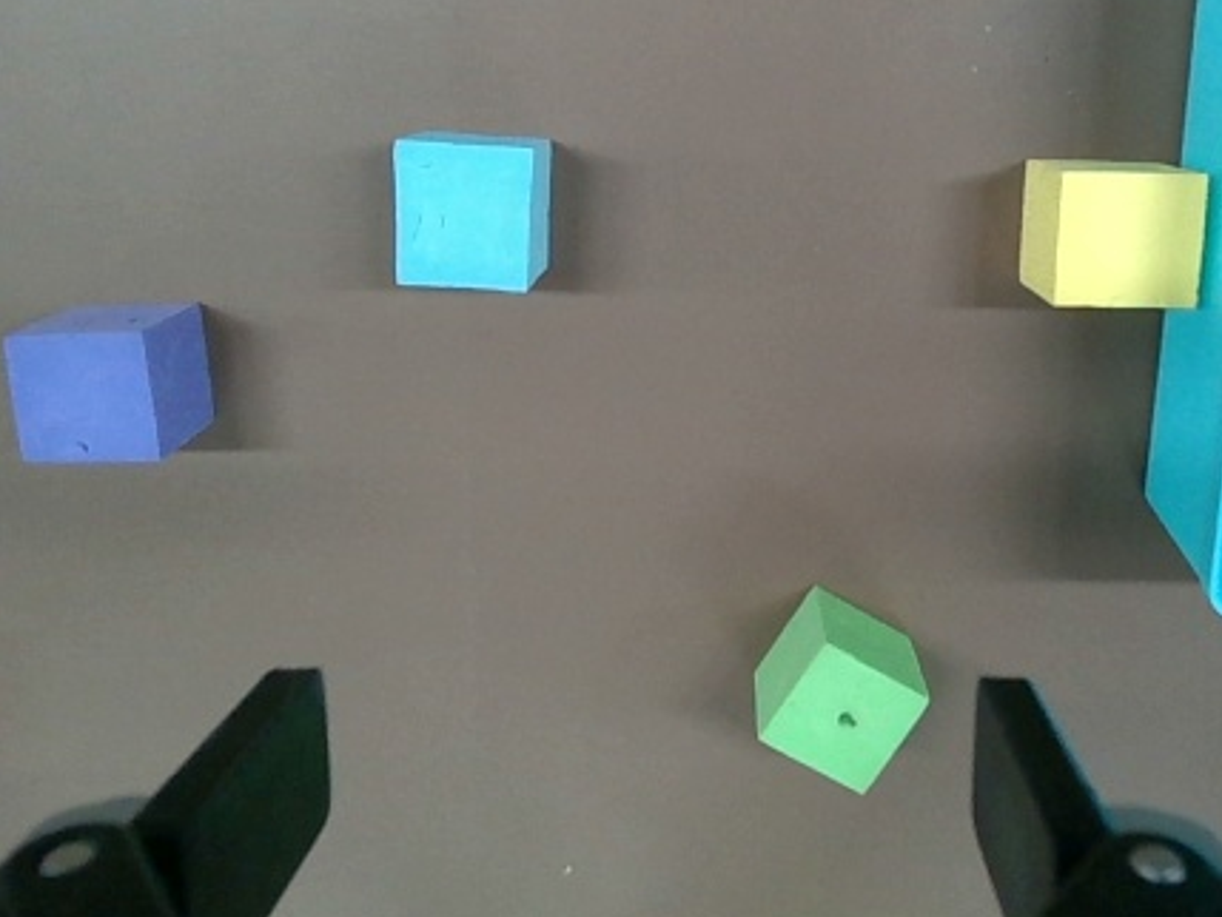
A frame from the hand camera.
Looking at the resting block at [844, 693], how wide is it? (in centimeters)
Answer:
about 7.9 centimetres
how far away is the blue block at [471, 189] from the camera in this shot
(in centimeters)
Answer:
about 47.1 centimetres
What distance separates the resting block at [844, 693] from the camera? (in centimeters)
Answer:
about 52.2 centimetres
